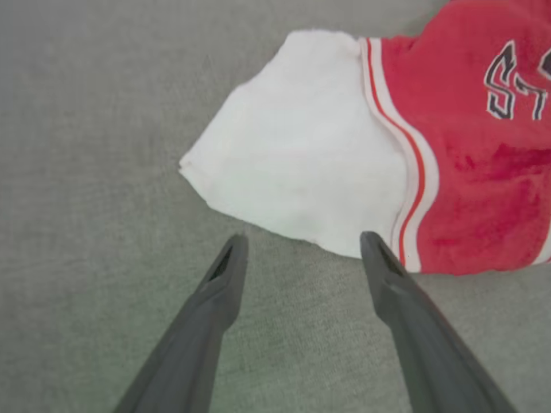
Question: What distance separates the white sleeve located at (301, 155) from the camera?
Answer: Its depth is about 17.0cm.

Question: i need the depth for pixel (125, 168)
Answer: 17.0cm from the camera.

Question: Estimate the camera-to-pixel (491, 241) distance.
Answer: Its depth is about 15.1cm.

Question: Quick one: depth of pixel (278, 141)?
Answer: 17.4cm.

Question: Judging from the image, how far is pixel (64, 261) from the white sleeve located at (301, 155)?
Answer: approx 13.6cm

